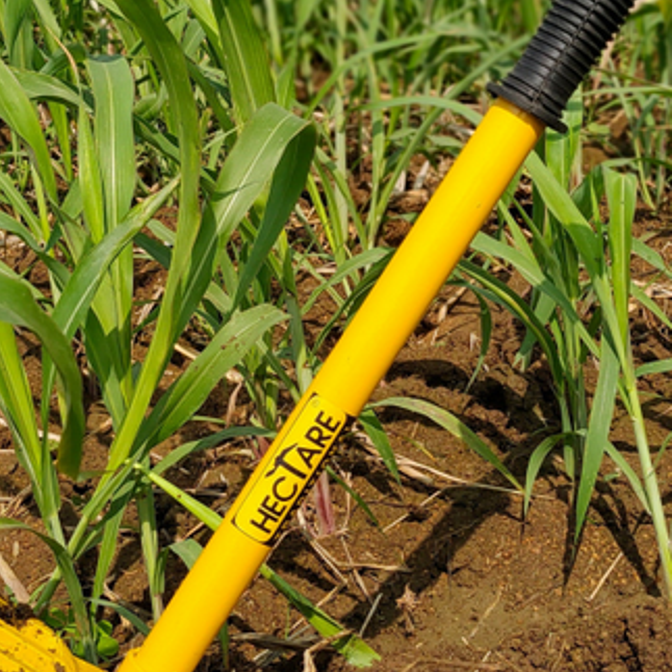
As the crow flies, the green leaf at [281, 585] to the yellow label on handle at [290, 469] is 7.7 cm.
Measured in 3D, the distance from the metal shaft at [325, 412] to the spot at pixel [541, 512] is 23.5 cm.
The metal shaft sits 80.2 cm from the camera.
The distance from the camera to the spot at pixel [452, 498] exceeds that to the spot at pixel [585, 34] by 25.2 cm.
Along the camera's viewing axis, the yellow label on handle is 80.7 cm out.
